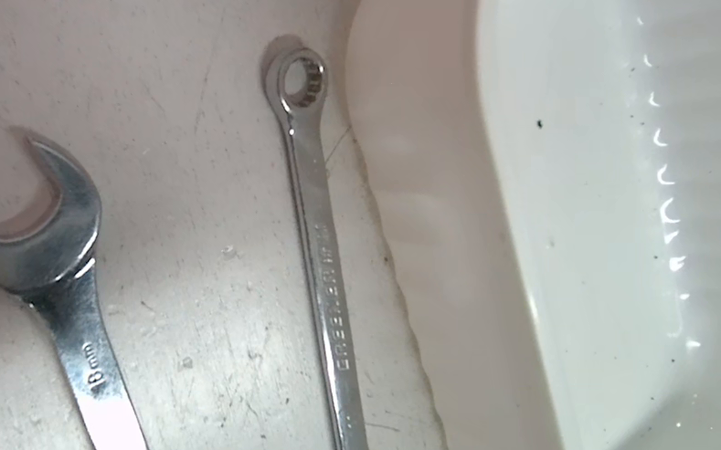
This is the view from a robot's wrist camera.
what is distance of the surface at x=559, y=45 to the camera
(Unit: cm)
25.0 centimetres
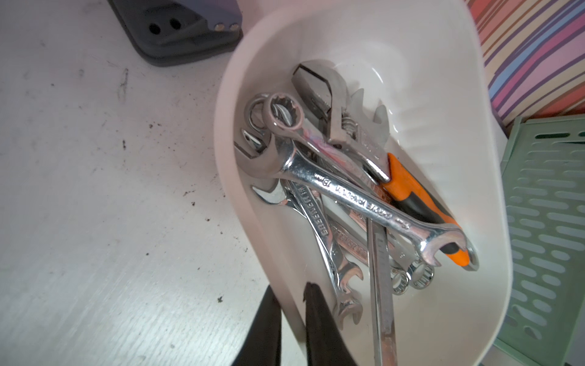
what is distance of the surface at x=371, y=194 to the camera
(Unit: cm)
13.0 centimetres
